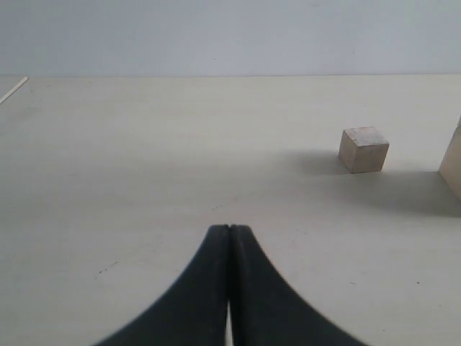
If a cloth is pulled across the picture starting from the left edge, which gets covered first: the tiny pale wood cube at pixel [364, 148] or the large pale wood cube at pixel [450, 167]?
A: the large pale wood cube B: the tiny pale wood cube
B: the tiny pale wood cube

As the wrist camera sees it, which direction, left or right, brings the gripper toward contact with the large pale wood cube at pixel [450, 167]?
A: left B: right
B: right

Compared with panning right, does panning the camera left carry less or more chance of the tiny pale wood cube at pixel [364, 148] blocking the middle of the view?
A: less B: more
A: less

